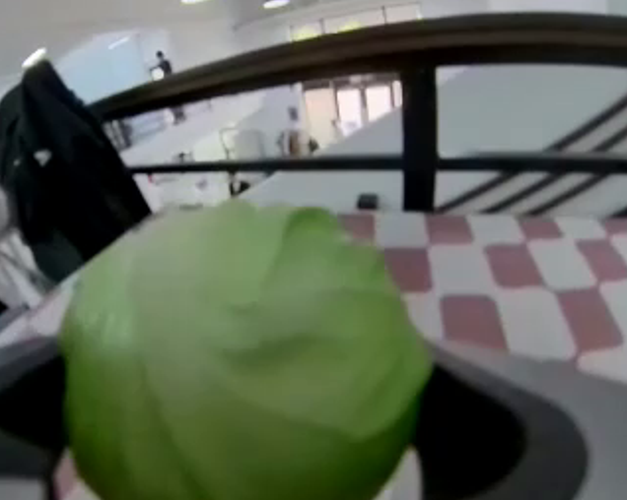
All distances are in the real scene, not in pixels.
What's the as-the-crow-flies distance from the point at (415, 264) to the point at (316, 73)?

I get 32.6 centimetres.

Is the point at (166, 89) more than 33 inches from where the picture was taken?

No.

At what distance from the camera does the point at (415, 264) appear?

The camera is 38.4 centimetres from the point at (415, 264).

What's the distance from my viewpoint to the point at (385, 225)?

Maybe 45.8 centimetres.

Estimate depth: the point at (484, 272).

35.9 centimetres from the camera.

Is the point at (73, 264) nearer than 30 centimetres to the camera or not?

No.

